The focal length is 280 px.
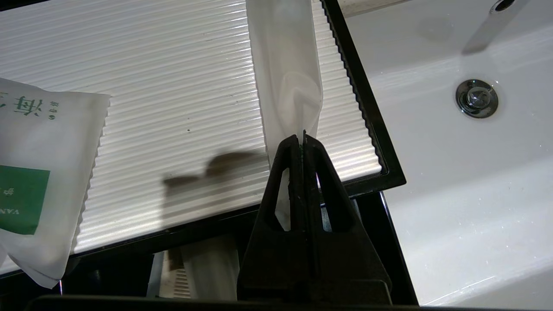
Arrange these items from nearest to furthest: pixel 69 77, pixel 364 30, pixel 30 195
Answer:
pixel 30 195
pixel 69 77
pixel 364 30

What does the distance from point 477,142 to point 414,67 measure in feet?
0.390

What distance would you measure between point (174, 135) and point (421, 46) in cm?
31.9

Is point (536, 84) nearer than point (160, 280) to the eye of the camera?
No

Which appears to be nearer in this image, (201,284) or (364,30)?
(201,284)

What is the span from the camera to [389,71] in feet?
1.132

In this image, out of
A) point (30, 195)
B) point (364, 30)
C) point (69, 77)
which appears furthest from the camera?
point (364, 30)

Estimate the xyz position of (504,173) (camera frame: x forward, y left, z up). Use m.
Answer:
(0.324, -0.264, -0.018)

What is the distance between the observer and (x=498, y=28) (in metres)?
0.333

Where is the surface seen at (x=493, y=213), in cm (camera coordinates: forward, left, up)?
(31.0, -24.0, -6.1)

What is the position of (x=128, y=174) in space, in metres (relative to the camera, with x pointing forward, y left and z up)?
(0.135, 0.072, -0.008)

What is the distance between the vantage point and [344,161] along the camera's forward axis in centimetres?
13.7

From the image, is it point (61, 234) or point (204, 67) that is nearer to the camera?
point (61, 234)

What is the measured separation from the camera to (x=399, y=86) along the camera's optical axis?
0.349m

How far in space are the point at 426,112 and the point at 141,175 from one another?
1.096 ft

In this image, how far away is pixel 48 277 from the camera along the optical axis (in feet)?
0.394

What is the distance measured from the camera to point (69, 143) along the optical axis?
125mm

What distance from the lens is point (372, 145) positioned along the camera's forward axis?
13.9 cm

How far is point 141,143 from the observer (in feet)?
0.457

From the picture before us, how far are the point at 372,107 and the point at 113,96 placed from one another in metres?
0.135

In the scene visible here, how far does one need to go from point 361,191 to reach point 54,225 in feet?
0.438

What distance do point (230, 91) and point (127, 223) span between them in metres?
0.081

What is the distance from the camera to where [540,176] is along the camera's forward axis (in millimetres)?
321
